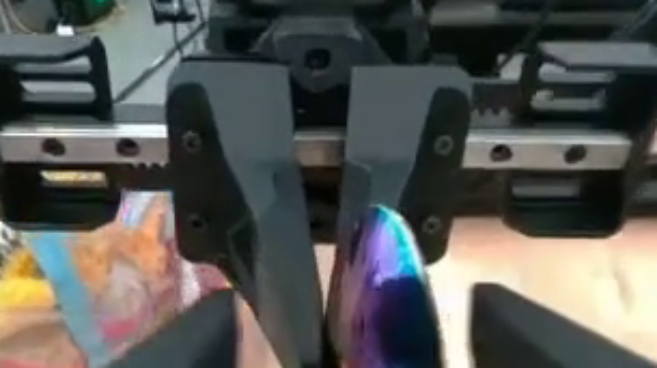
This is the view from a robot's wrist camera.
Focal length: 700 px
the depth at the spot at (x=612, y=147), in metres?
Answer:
~0.190 metres
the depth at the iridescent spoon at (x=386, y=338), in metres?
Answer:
~0.096 metres
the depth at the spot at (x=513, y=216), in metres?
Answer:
~0.210 metres
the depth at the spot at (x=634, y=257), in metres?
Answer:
~0.483 metres
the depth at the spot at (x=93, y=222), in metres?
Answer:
~0.199 metres
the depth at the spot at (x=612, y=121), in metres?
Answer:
~0.197 metres
